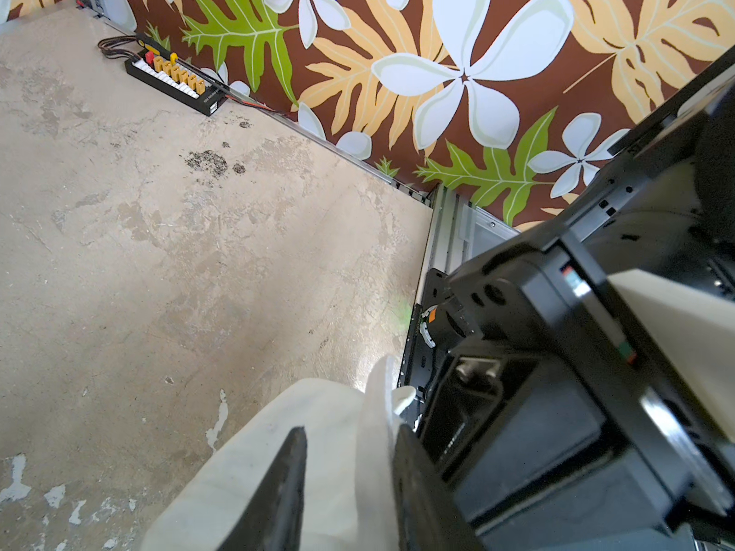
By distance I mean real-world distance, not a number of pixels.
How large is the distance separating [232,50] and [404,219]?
0.431 m

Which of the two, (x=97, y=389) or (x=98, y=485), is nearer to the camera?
(x=98, y=485)

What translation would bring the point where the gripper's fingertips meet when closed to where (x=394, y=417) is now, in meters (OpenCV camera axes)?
(0.013, -0.005, 0.007)

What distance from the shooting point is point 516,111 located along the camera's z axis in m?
0.498

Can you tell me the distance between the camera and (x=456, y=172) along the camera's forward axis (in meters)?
0.613

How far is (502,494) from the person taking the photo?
8.7 centimetres

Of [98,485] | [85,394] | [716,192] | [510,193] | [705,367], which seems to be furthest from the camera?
[510,193]

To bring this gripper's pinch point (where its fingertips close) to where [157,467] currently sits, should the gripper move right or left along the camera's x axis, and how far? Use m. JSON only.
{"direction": "left", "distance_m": 0.194}

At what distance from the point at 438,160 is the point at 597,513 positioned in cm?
59.0

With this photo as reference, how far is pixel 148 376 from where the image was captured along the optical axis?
311mm

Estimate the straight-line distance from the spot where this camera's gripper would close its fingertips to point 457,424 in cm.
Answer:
4.9

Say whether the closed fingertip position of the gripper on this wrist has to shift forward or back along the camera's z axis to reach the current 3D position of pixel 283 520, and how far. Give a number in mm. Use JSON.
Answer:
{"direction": "back", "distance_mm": 31}

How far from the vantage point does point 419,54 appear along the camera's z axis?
18.69 inches

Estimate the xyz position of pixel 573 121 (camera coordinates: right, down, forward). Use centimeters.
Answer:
(31.5, -22.2, 48.6)

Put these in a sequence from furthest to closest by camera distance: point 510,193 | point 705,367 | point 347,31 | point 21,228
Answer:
point 510,193 > point 347,31 > point 21,228 > point 705,367

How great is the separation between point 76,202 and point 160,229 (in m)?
0.095

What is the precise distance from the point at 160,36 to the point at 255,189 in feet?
1.322

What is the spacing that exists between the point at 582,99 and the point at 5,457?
2.486ft

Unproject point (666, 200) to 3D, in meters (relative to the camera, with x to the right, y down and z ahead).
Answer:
(0.123, -0.029, 0.133)

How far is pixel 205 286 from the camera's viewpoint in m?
0.373

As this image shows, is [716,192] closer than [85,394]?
Yes

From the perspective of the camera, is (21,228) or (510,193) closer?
(21,228)

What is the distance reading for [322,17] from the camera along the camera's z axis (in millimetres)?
474

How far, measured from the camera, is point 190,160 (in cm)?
44.3

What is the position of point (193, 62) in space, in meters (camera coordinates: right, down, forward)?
(-0.350, -0.400, 0.597)

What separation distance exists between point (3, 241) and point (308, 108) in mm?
481

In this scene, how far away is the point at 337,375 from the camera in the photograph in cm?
39.0
